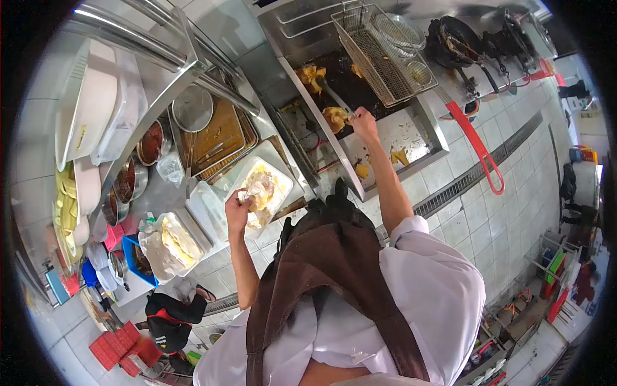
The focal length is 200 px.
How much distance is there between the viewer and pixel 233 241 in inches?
18.81

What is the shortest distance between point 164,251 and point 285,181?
0.593 meters

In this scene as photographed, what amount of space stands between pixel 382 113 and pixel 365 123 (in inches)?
10.93

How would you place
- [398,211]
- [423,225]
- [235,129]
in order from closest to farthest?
[423,225]
[398,211]
[235,129]

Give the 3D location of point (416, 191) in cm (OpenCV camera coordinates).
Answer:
(89.6, -7.9, 154.8)

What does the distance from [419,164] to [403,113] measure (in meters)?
0.214

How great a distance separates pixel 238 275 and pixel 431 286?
0.443 m

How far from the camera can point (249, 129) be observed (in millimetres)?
642

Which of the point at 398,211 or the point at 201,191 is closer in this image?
the point at 398,211

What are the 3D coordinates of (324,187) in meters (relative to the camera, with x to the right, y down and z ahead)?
(0.089, -0.104, 1.567)

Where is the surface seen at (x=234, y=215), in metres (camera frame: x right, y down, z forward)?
(-0.207, 0.038, 0.489)

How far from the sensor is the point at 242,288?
17.90 inches

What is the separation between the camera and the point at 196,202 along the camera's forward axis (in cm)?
70.4

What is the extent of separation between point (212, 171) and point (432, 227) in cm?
174.4

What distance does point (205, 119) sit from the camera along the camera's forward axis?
615 millimetres

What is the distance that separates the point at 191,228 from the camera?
0.712m

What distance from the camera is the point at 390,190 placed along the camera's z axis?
0.457 meters

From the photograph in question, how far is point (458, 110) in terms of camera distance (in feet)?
1.026

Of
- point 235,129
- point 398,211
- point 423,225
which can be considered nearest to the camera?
point 423,225

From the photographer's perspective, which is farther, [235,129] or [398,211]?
[235,129]

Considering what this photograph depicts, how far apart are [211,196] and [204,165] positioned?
0.400 feet

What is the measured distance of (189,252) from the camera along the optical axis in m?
0.635
